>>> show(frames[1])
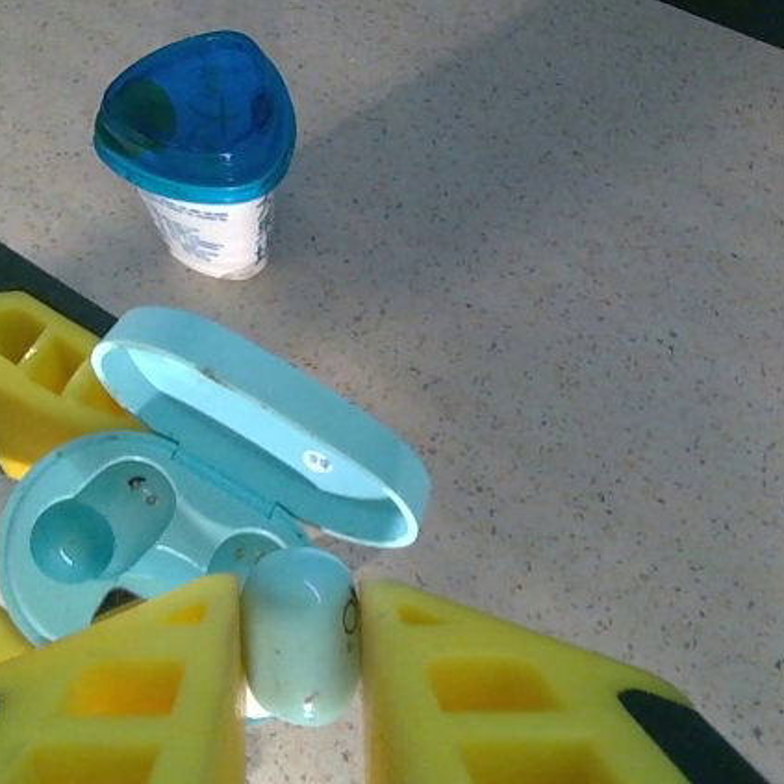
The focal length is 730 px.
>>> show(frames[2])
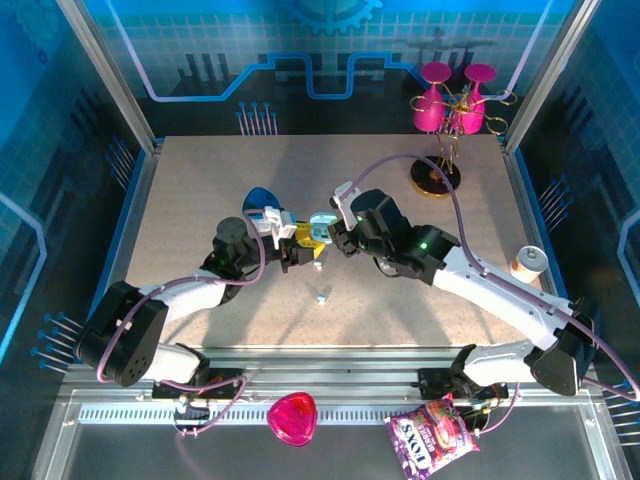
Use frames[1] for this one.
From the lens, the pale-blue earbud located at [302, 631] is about 0.084m away.
